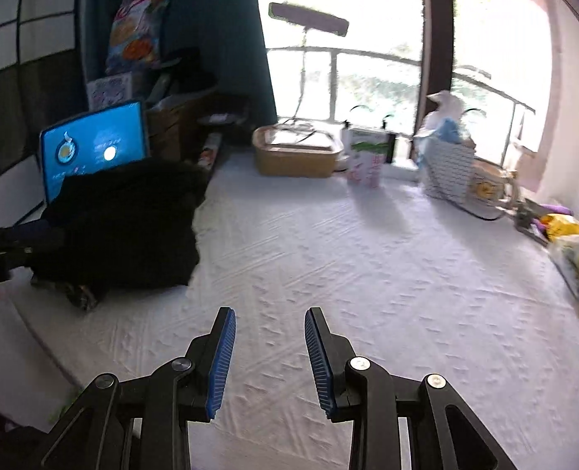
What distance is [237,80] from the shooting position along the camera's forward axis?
18.97 inches

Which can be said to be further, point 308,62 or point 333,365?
point 308,62

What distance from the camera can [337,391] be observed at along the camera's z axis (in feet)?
0.207

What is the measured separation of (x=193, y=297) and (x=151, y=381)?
0.682 ft

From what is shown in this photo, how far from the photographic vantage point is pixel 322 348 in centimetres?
8.2

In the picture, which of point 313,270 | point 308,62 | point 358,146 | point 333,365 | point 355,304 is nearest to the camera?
point 333,365

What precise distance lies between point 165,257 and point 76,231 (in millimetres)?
108

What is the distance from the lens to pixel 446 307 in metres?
0.242

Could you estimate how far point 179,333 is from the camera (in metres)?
0.215

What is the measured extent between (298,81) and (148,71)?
0.357m

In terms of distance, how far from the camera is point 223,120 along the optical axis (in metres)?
0.453

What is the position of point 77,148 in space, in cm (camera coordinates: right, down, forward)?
(-40.1, -17.6, 34.8)

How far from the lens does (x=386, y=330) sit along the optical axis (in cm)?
22.5

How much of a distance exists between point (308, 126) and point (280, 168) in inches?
5.40

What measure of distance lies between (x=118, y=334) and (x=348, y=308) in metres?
0.238

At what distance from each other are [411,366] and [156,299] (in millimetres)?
269

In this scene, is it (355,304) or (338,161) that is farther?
(338,161)

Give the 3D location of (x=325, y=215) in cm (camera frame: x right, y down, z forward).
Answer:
(5.4, -2.9, 37.8)

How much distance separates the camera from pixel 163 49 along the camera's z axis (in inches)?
19.30

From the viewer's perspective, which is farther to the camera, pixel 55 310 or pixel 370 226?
pixel 370 226

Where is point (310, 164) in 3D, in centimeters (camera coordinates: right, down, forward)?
(3.9, -13.1, 46.2)

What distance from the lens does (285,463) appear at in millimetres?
129

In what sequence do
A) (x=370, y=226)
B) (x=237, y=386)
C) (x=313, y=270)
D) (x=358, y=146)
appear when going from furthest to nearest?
(x=358, y=146) → (x=370, y=226) → (x=313, y=270) → (x=237, y=386)
